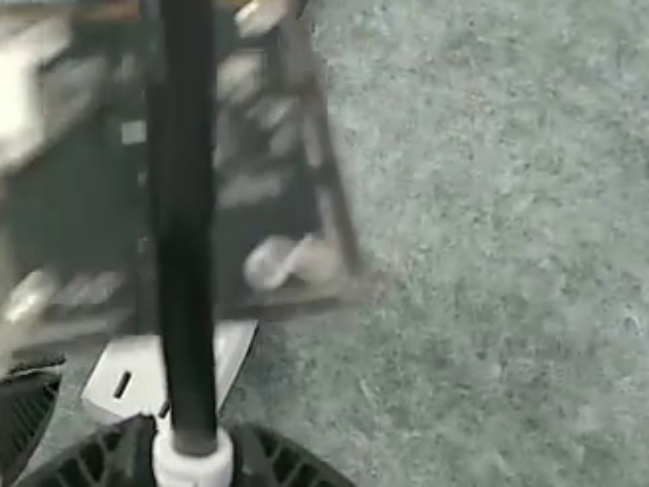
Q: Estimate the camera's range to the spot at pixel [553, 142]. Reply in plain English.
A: The spot at pixel [553, 142] has a depth from the camera of 10.2 inches.
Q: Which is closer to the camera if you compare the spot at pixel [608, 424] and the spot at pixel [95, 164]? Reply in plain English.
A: Comparing how far the spot at pixel [608, 424] and the spot at pixel [95, 164] are from the camera, the nearer is the spot at pixel [95, 164].
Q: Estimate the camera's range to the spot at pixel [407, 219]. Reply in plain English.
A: The range from the camera to the spot at pixel [407, 219] is 9.8 inches.
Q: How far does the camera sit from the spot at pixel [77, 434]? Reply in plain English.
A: The distance from the camera to the spot at pixel [77, 434] comes out to 8.8 inches.
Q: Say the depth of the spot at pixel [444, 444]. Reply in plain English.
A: Seen from the camera, the spot at pixel [444, 444] lies at a depth of 8.9 inches.
